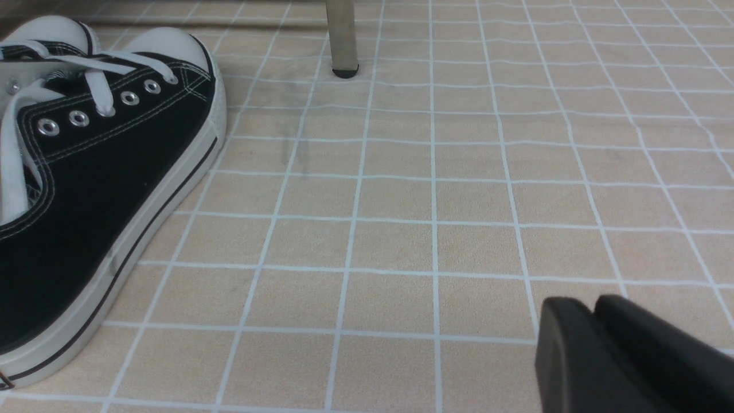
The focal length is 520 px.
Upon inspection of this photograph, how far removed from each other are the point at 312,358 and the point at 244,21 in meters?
0.40

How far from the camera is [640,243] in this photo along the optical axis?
307 mm

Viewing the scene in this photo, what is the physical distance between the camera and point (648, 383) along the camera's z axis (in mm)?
94

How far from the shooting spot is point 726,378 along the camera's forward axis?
79mm

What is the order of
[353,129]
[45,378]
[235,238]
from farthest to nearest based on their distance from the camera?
[353,129], [235,238], [45,378]

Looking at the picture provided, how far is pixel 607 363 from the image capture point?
0.09 metres

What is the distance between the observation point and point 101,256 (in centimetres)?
26.9

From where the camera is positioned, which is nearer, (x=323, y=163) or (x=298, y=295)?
(x=298, y=295)

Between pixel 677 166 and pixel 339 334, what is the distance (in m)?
0.26

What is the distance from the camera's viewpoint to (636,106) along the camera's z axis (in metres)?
0.41

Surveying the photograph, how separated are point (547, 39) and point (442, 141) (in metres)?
0.19

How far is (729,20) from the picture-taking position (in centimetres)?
50.7

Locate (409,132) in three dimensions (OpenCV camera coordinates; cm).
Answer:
(3.1, -5.9, 39.0)

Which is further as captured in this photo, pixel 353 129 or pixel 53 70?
pixel 353 129

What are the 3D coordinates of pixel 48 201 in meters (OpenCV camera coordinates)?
(-0.150, -0.004, 0.245)

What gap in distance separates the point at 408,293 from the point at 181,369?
12.1cm

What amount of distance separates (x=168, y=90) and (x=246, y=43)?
0.616 feet

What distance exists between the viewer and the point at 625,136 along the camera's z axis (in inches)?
14.95

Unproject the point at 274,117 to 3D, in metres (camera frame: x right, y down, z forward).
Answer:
(-0.073, -0.073, 0.409)

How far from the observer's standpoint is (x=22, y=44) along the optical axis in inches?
13.08

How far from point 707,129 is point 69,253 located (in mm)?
422

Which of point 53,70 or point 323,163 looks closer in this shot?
point 53,70

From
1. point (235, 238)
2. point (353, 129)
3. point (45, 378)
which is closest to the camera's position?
point (45, 378)
